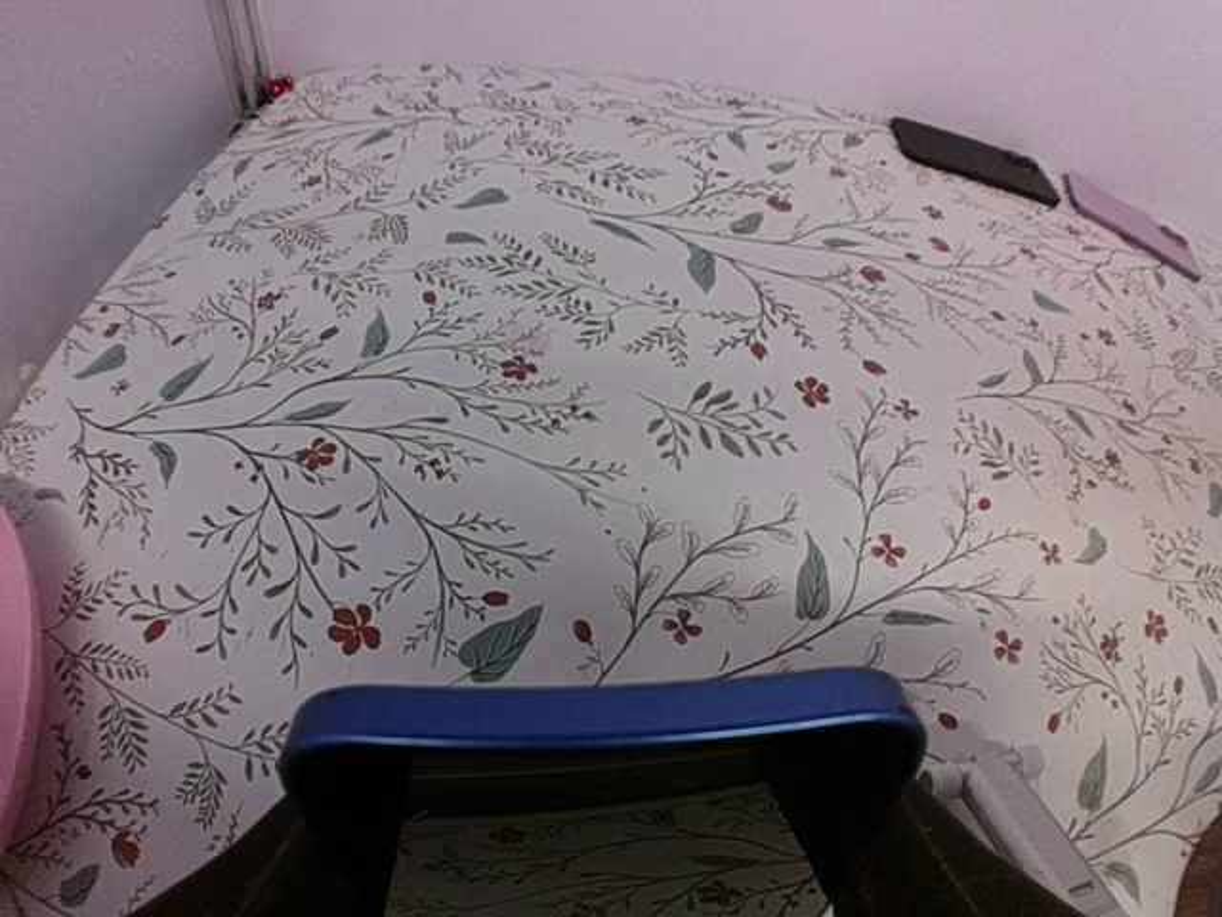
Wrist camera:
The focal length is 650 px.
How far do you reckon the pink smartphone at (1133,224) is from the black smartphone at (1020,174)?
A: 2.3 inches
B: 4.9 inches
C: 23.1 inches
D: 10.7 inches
B
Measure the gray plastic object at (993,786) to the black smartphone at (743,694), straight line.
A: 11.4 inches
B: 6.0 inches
B
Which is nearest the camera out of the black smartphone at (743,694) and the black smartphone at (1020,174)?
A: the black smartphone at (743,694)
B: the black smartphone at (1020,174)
A
